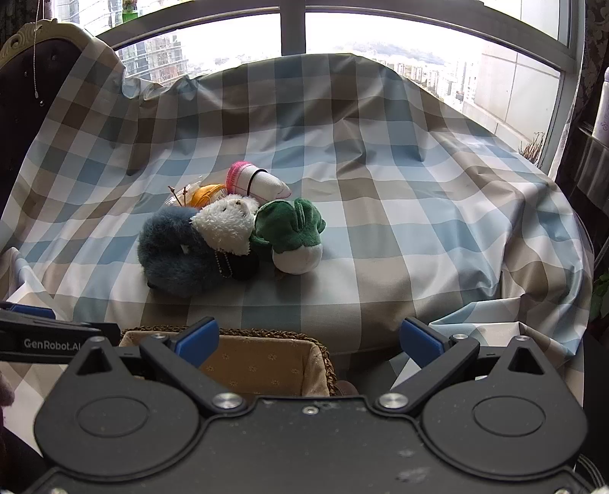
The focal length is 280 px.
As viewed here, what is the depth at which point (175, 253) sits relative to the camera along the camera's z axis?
288 millimetres

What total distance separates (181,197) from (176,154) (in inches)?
12.09

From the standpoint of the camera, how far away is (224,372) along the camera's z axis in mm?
286

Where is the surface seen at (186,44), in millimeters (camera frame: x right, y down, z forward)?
(-424, -695, 699)

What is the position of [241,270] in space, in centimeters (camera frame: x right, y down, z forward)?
(-7.8, 2.1, 30.6)

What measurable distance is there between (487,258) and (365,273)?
0.174m

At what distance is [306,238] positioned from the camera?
0.958 feet

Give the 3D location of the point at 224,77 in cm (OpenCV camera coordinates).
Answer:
(-20.9, -41.3, 56.4)

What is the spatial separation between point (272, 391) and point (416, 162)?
0.500 metres

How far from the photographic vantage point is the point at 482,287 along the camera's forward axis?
1.003 ft

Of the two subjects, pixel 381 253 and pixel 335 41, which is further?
pixel 335 41

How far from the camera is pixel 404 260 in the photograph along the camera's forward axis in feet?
1.111

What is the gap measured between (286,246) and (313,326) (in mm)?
88

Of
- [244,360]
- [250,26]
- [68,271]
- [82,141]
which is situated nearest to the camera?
[244,360]

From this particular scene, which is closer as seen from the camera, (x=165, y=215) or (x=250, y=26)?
(x=165, y=215)

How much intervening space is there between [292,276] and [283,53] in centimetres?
66.2

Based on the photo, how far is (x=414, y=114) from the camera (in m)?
0.583

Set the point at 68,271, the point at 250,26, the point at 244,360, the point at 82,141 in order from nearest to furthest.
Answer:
the point at 244,360
the point at 68,271
the point at 82,141
the point at 250,26

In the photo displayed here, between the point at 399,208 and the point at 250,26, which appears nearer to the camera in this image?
the point at 399,208

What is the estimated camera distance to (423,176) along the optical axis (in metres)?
0.502

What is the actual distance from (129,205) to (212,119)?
278 mm

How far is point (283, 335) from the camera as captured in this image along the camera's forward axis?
268 millimetres

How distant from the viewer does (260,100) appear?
22.74 inches
